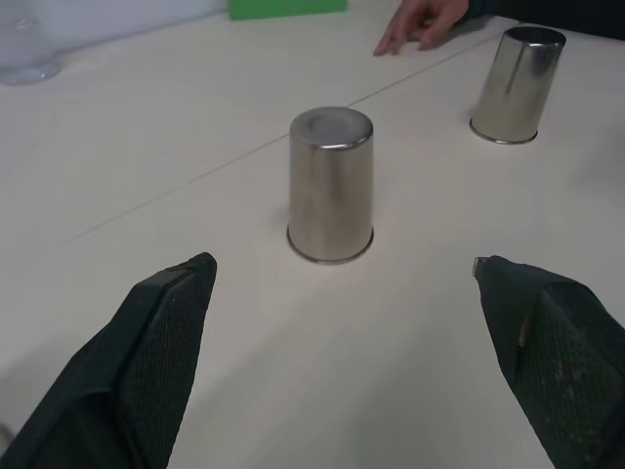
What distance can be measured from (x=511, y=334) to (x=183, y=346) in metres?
0.07

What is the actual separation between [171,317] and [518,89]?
32.7 centimetres

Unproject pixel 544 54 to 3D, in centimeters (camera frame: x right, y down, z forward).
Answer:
(17.5, -13.8, 28.8)

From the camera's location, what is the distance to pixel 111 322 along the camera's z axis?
0.07 meters

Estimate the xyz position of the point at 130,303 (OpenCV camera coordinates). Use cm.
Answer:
(-3.4, 1.3, 7.1)

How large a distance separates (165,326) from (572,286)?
0.251 ft

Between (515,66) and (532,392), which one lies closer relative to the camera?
(532,392)

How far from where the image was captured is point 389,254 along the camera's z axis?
0.24m

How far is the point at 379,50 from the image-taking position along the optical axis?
484 mm

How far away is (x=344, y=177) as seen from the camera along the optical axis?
0.20 metres

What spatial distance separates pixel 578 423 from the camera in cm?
6.3

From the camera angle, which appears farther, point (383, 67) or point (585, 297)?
point (383, 67)

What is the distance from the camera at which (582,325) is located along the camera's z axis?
2.51 inches

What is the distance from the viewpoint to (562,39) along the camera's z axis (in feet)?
0.95

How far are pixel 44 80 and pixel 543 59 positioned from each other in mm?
539

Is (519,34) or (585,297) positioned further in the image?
(519,34)

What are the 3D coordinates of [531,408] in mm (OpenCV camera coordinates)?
(43, 34, 75)

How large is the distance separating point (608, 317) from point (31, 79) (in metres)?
0.59

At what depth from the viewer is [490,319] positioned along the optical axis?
9.1 cm

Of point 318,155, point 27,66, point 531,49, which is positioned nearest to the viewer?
point 318,155

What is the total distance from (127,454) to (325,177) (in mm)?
161

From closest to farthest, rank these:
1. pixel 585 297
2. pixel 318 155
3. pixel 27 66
pixel 585 297
pixel 318 155
pixel 27 66

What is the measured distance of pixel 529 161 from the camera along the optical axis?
0.31m
